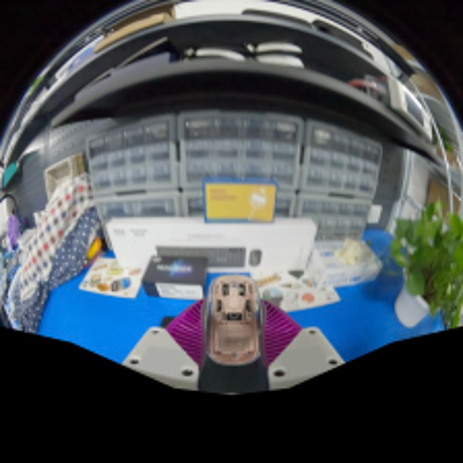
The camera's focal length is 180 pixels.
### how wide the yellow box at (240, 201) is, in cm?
Close to 8.0 centimetres.

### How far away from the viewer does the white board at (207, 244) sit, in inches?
Maybe 16.7 inches.

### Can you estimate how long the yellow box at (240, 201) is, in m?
Maybe 0.144 metres.

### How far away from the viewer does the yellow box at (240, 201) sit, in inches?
14.7 inches from the camera.

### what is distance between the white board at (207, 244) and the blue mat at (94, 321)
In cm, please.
About 35.0 centimetres apart.

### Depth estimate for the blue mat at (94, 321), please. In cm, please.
Its depth is about 28.2 centimetres.

